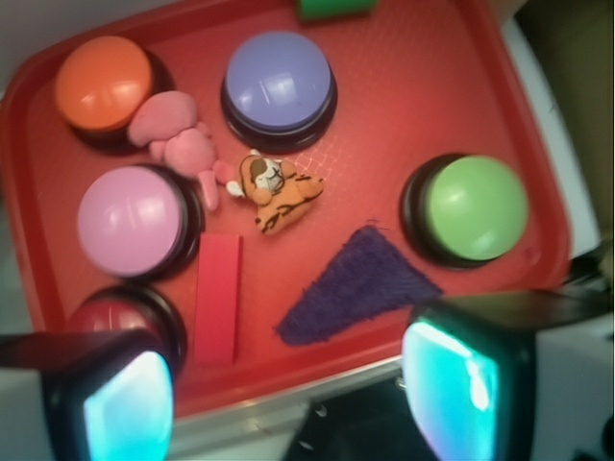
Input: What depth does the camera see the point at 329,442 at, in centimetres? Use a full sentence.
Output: In camera coordinates, the point at 329,442 has a depth of 21.3 cm.
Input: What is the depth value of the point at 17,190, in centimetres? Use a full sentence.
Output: The distance from the camera to the point at 17,190 is 22.5 cm.
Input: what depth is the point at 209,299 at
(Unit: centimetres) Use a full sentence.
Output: Along the camera's viewing axis, the point at 209,299 is 22.1 cm out.
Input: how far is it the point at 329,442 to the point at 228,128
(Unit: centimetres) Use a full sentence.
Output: Measured in 3D, the distance from the point at 329,442 to the point at 228,128 is 23.8 cm.
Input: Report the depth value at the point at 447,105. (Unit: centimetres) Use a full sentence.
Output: The point at 447,105 is at a depth of 24.5 cm.
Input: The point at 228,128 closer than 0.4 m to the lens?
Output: Yes
